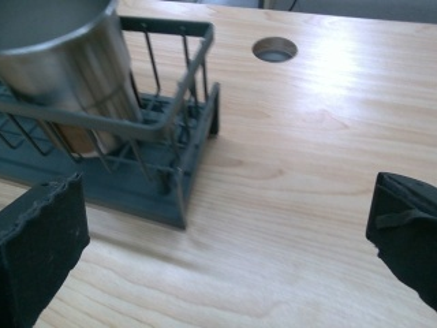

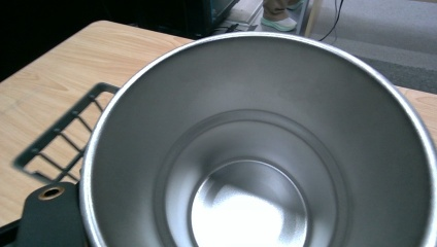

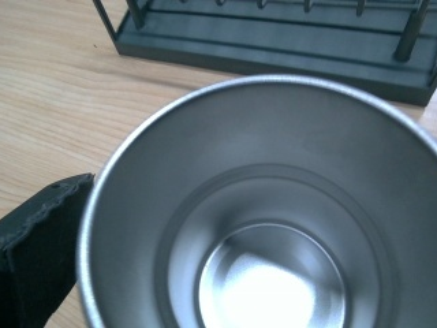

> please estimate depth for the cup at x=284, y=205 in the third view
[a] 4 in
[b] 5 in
a
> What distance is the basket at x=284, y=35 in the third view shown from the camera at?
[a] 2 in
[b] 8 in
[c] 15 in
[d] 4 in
b
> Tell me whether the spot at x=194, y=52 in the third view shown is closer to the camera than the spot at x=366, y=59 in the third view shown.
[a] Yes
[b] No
b
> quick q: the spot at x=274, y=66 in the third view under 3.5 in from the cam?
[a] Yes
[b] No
b
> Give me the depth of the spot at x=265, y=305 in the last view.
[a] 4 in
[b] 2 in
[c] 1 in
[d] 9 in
a
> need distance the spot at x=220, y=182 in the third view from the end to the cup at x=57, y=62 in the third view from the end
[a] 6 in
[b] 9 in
a
